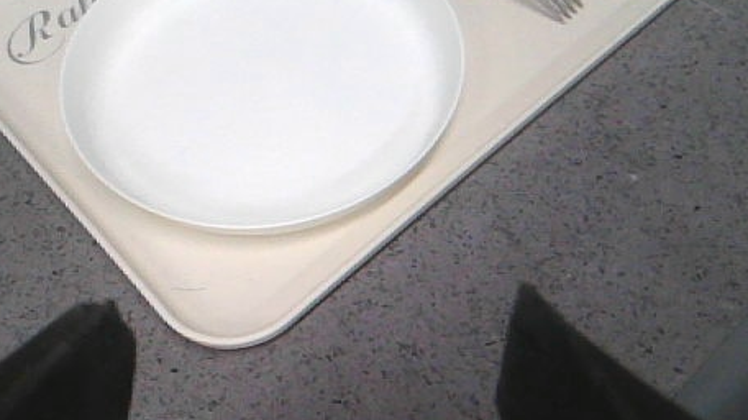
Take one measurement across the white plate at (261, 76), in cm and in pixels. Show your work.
True size ≈ 18.1 cm
Edge pixels: (61, 78), (461, 78)
Apparent size = 461 - 61 = 400 px
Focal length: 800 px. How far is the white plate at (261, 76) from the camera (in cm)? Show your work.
Distance = focal length · true size / apparent size = 800 · 18.1 / 400 = 36.2 cm
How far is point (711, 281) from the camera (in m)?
0.312
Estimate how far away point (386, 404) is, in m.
0.293
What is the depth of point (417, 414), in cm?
29.1
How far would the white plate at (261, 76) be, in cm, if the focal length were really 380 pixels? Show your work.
Distance = focal length · true size / apparent size = 380 · 18.1 / 400 = 17.2 cm
